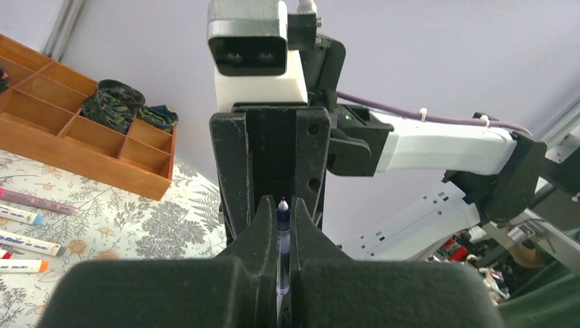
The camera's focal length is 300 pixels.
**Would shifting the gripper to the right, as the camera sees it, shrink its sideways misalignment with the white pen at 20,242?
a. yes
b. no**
b

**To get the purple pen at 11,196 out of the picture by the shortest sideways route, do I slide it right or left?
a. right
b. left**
b

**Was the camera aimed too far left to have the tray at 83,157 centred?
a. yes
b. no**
b

